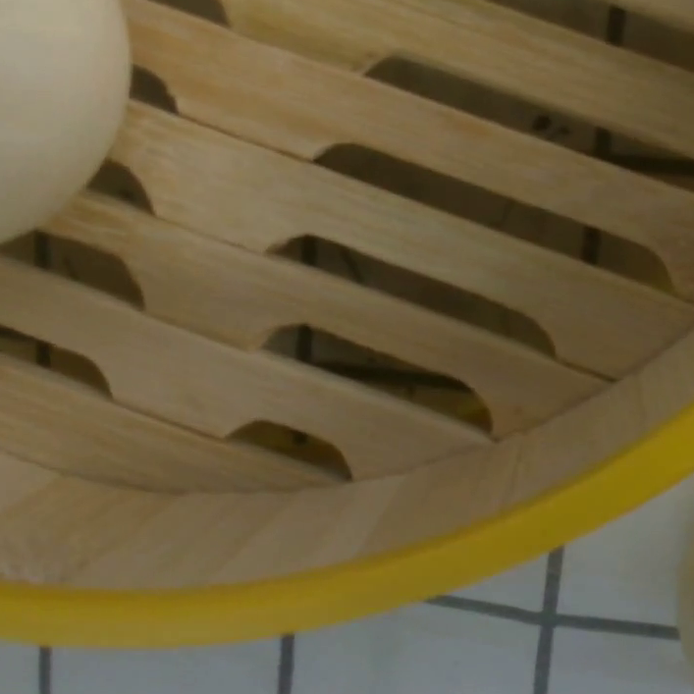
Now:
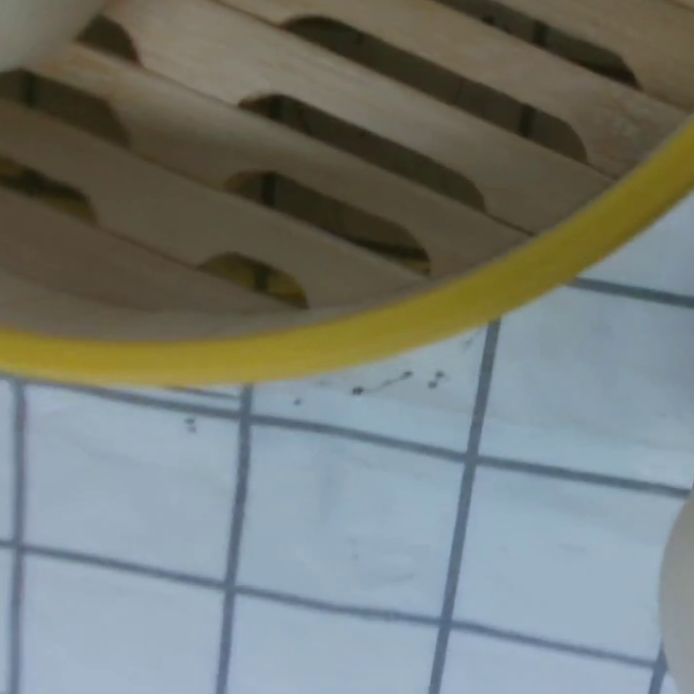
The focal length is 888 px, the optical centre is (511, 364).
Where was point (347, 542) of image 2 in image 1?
out of view
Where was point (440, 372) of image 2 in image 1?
hidden
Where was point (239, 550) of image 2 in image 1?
out of view
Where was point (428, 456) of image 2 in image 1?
[499, 617]
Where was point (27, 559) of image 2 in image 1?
out of view
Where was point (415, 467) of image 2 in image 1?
[485, 631]
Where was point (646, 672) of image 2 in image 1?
out of view
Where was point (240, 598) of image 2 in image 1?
out of view
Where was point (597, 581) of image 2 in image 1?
out of view
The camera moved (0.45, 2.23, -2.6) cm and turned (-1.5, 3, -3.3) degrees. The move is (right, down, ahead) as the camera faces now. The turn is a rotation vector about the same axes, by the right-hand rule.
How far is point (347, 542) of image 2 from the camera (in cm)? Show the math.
Same point in image 1: out of view, so can't triangulate
Depth by eye ≈ 19.9 cm
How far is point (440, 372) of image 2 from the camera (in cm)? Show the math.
Same point in image 1: hidden, so can't triangulate
Depth by eye ≈ 18.5 cm
